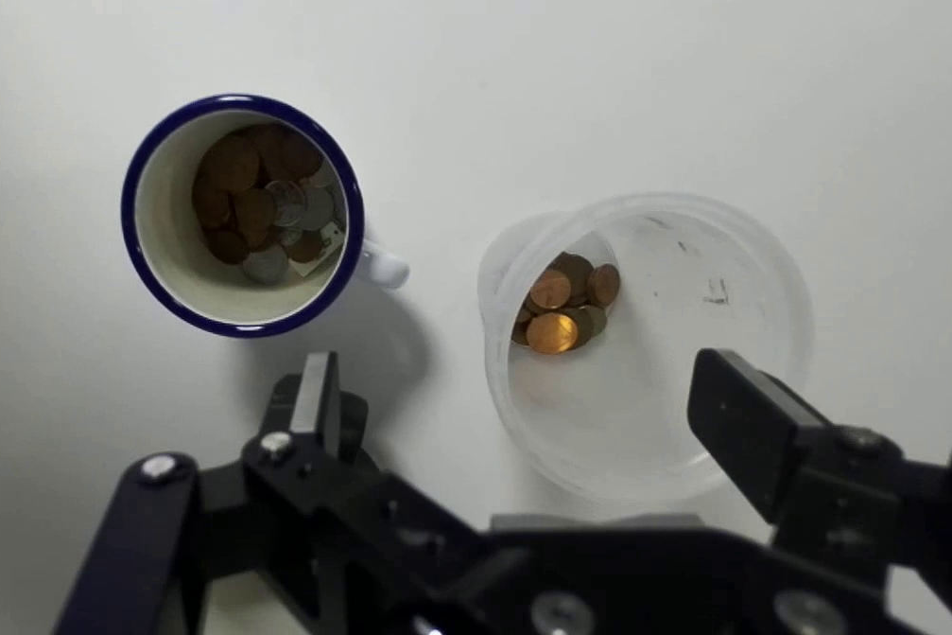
width of the blue-rimmed mug in m? Digits only.
0.089

Please tell me the depth of the blue-rimmed mug as seen from the camera. Measure in m. Digits only.
0.291

